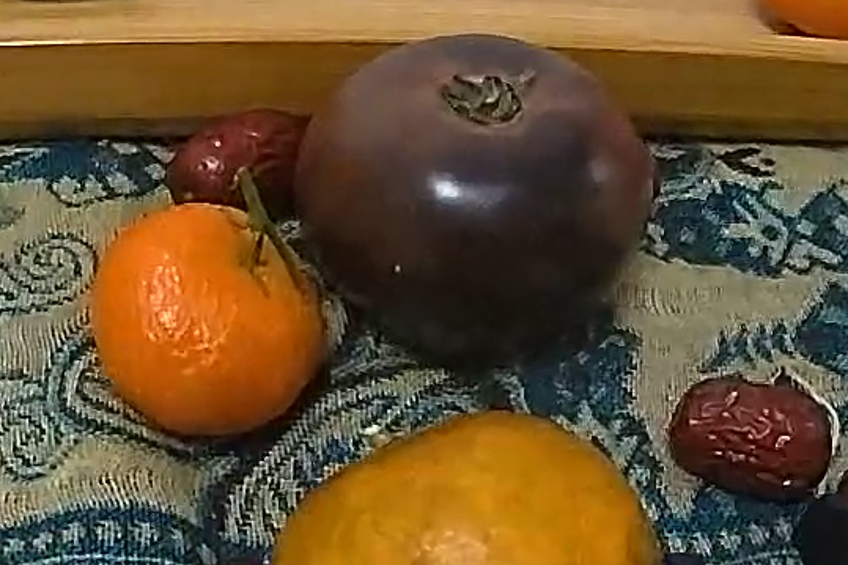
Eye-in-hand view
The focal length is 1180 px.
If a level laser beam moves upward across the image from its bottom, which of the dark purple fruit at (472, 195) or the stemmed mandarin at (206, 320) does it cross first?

the stemmed mandarin

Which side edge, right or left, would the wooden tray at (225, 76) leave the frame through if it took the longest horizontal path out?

right

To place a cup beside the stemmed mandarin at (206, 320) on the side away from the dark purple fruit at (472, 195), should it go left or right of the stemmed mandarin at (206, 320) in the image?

left

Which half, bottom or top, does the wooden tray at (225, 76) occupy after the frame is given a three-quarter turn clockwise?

bottom

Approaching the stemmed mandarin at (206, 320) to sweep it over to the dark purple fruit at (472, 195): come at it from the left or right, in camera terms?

left

